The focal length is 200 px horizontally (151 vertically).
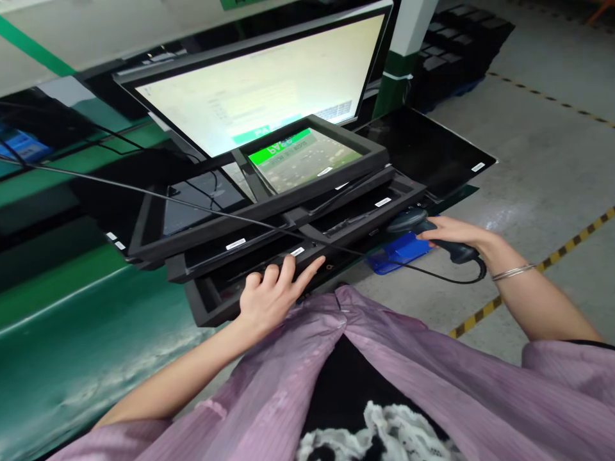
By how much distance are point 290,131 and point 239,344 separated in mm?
561

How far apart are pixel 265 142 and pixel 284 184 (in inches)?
9.39

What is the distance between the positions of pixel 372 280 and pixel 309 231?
102.8 centimetres

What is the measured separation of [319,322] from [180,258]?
27.6cm

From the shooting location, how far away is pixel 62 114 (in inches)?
32.91

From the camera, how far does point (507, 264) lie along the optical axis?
26.6 centimetres

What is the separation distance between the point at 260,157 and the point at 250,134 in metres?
0.07

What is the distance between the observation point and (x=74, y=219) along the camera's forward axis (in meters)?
0.62

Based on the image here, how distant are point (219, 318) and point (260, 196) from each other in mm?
236

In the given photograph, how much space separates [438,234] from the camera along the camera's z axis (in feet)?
1.07

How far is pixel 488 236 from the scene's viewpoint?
0.921 ft

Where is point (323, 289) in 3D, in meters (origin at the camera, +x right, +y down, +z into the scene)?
(0.102, 0.456, 1.193)

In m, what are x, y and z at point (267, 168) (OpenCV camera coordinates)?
(-0.097, -0.211, 0.533)

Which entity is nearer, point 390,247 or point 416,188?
point 416,188

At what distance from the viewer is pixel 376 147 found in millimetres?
308

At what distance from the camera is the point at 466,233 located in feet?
0.97

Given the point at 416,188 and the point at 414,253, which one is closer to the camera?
the point at 416,188

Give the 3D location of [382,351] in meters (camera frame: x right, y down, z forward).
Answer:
(0.085, 0.180, 0.222)

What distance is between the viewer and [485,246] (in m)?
0.28

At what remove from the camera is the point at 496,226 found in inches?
51.18
